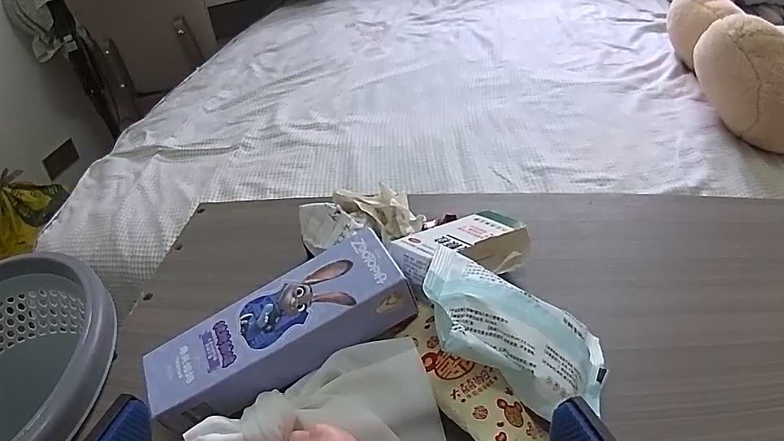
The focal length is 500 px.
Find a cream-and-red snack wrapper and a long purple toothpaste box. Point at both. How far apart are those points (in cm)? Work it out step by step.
Cream-and-red snack wrapper: at (470, 392), depth ≈ 21.7 cm
Long purple toothpaste box: at (344, 297), depth ≈ 24.4 cm
Offset in the image plane ≈ 7.1 cm
Depth offset = 24.4 − 21.7 = 2.7 cm
Distance = √(offset in the image plane² + depth offset²) = √(7.1² + 2.7²) = 7.6 cm
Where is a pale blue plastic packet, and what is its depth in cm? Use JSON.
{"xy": [547, 356], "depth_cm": 20.8}
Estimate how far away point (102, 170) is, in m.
0.765
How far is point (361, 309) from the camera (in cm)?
24.2
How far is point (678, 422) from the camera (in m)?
0.207
